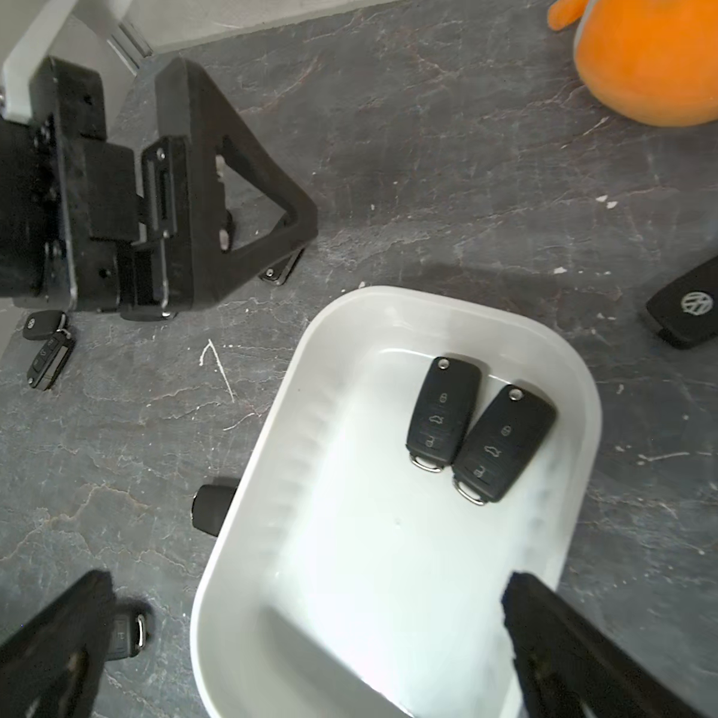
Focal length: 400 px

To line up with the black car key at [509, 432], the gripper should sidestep right.
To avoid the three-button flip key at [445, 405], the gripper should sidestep left.
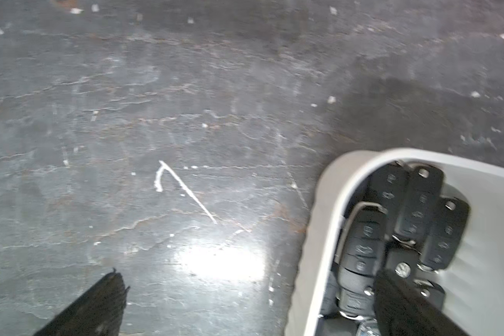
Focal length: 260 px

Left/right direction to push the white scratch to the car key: right.
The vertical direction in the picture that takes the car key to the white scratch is up.
